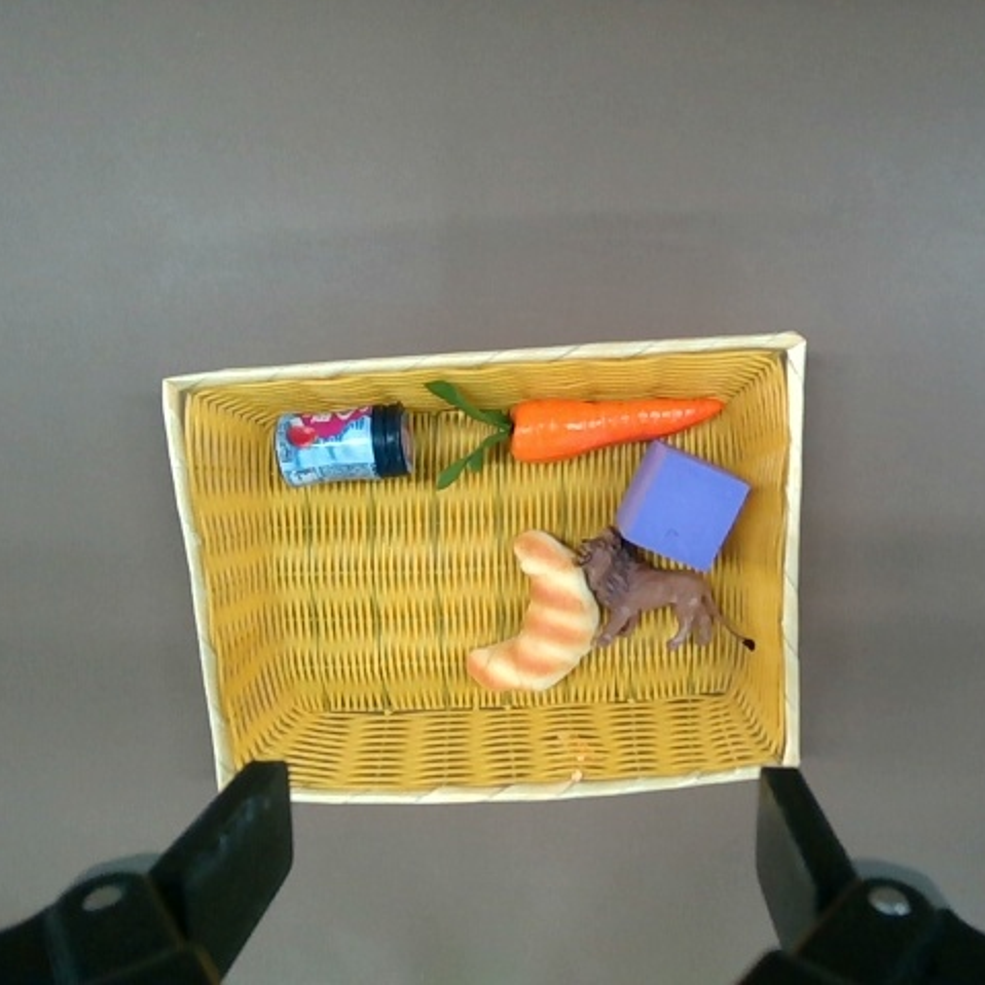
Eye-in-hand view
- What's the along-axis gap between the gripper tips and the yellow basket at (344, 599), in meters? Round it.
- Approx. 0.40 m.
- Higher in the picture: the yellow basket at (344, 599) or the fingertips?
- The yellow basket at (344, 599) is higher in the picture.
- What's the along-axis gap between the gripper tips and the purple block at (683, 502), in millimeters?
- Still 334 mm.
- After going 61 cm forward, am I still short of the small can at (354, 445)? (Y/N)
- N
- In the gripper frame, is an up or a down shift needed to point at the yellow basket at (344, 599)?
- In the gripper's frame, the vertical direction toward the yellow basket at (344, 599) is down.
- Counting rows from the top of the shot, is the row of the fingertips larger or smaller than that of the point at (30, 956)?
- The row number is smaller for the fingertips.
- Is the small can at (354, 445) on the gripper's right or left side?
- That's left.
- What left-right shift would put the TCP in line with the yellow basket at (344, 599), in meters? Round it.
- 0.16 m left to line up with the yellow basket at (344, 599).
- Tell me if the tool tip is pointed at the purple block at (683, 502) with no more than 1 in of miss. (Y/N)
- N
